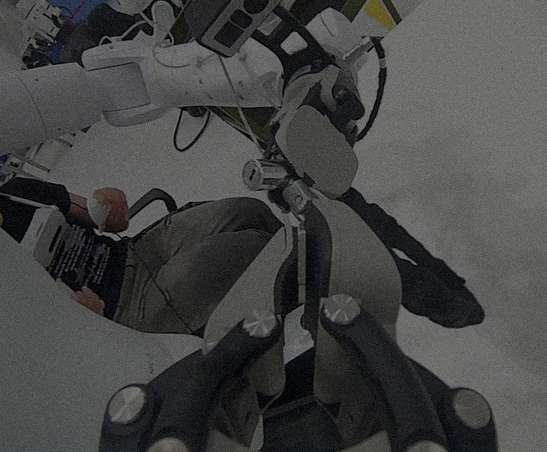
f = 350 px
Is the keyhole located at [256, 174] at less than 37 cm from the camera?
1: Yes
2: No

1

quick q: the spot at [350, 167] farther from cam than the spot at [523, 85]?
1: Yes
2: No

2

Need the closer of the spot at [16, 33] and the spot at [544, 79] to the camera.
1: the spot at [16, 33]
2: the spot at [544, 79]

2

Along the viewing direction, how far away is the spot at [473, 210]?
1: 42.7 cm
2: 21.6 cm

1

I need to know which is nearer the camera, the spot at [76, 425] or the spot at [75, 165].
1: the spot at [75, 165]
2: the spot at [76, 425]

2

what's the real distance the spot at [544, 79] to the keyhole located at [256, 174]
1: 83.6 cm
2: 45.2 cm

2

